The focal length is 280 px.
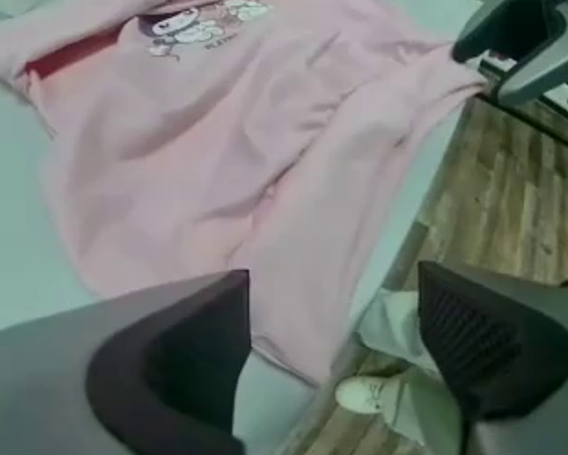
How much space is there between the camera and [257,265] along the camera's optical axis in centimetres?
12.9

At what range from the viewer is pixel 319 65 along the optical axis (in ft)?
0.643

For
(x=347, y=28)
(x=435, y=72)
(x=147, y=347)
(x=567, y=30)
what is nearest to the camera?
(x=147, y=347)

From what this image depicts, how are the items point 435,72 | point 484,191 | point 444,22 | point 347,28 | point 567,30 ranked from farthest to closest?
point 484,191, point 444,22, point 347,28, point 435,72, point 567,30

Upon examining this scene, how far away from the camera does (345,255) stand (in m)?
0.141

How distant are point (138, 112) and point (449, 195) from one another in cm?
114.3

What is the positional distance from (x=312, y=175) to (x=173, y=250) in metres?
0.078

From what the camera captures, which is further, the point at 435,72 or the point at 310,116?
the point at 435,72

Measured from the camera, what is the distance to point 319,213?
0.461 feet

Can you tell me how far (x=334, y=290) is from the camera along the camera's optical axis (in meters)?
0.136

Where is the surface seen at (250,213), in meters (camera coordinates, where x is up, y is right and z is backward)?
(0.007, -0.017, -0.142)

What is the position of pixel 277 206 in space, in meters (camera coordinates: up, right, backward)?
(0.010, -0.003, -0.139)

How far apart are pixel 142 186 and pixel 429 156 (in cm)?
18.4

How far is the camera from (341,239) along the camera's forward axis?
14.2 centimetres

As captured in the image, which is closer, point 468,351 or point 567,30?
point 468,351

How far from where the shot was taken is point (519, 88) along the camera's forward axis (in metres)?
0.140

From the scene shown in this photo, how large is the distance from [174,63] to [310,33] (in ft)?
0.416

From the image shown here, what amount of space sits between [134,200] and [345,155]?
0.116m

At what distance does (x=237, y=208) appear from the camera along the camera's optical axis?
0.140 metres

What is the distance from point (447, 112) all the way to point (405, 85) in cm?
4.3

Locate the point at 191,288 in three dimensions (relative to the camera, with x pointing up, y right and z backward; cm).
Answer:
(-1.8, -2.5, -8.0)

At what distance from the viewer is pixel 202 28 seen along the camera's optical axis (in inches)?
8.68
